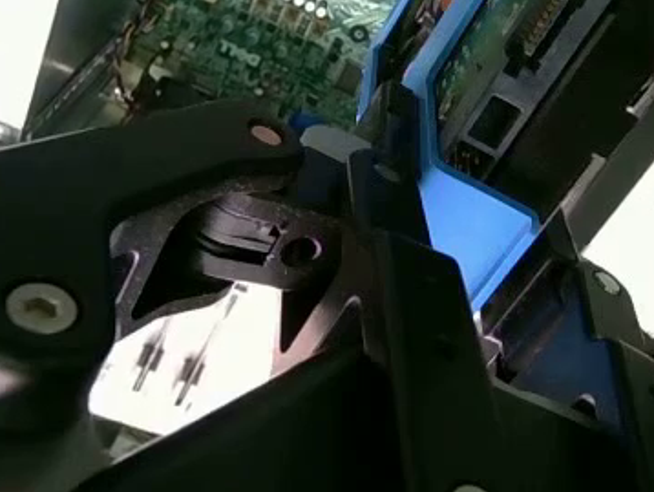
Identify the one closer to the camera: point (48, 293) or point (539, 48).
point (48, 293)

What distance is point (572, 414) from the camera at, in millimetres?
93

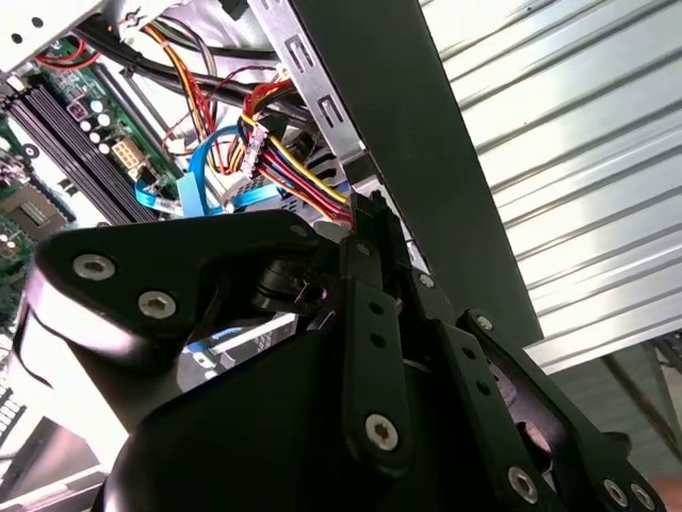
Identify the one closer to the camera: point (420, 156) or point (499, 44).
point (420, 156)

What distance is point (491, 304) from the camera at, in millimetres?
201

